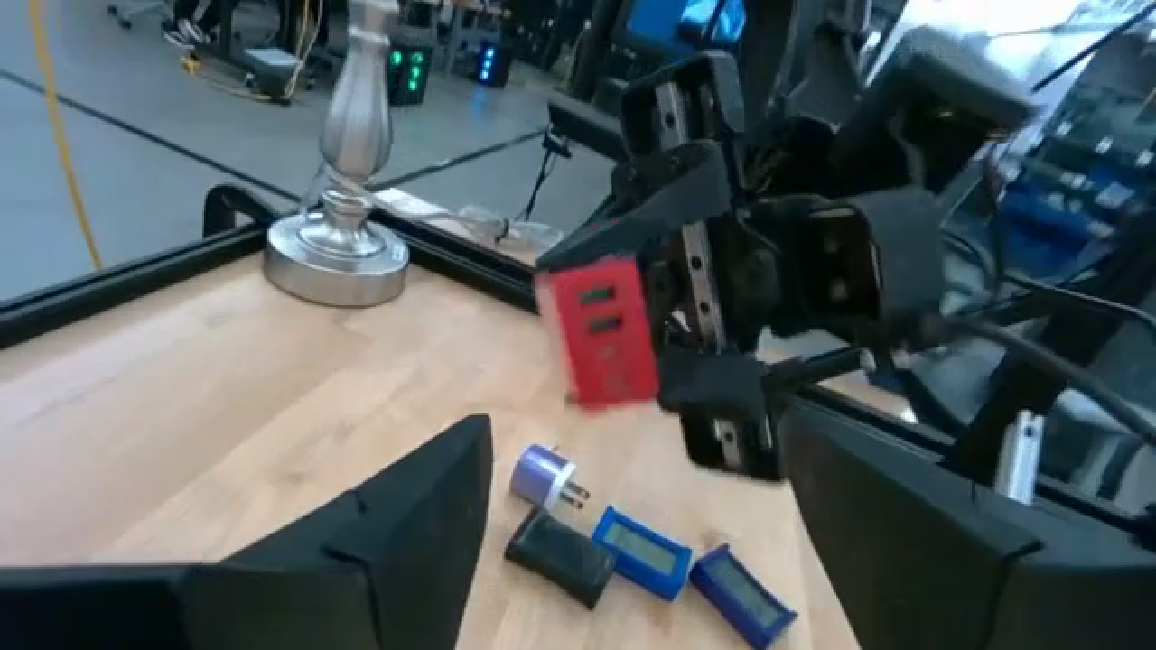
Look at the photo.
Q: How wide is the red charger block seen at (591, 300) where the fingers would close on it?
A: ~3 centimeters
